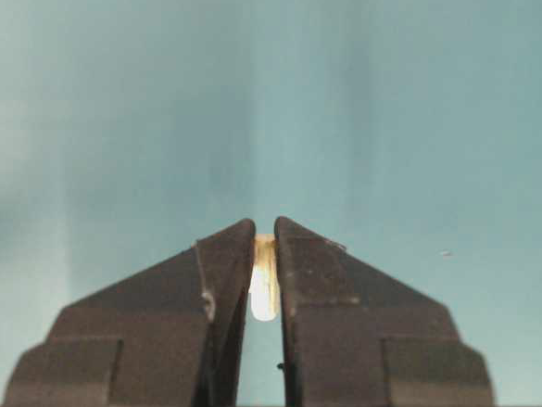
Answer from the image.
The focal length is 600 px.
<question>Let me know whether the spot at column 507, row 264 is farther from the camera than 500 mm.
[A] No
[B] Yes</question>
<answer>[A]</answer>
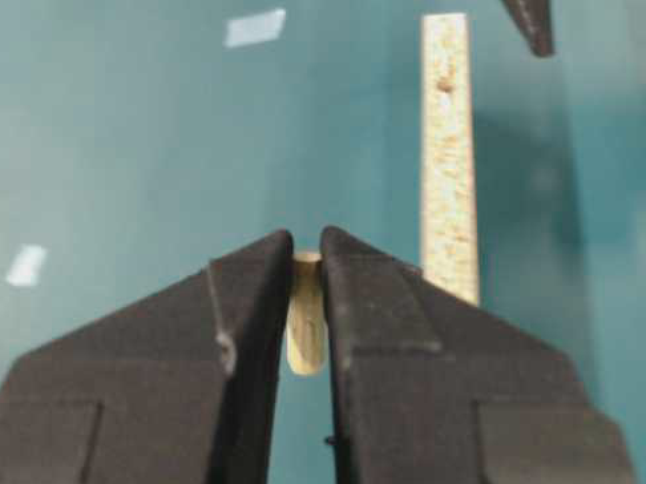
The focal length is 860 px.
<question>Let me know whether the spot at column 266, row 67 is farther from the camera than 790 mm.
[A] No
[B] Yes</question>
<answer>[A]</answer>
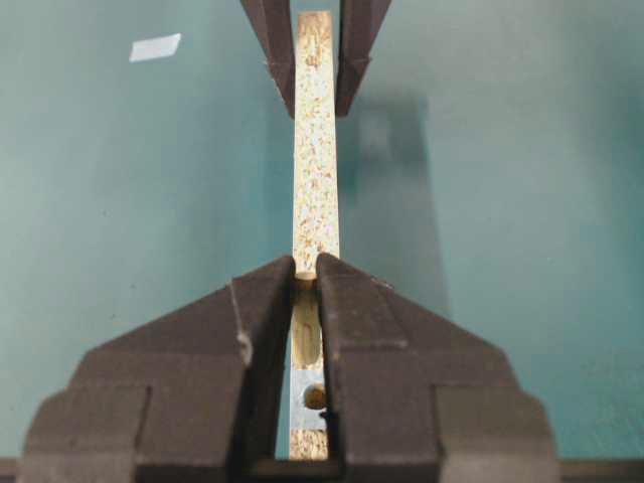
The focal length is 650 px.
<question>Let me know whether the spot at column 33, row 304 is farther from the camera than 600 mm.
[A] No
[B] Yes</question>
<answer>[A]</answer>
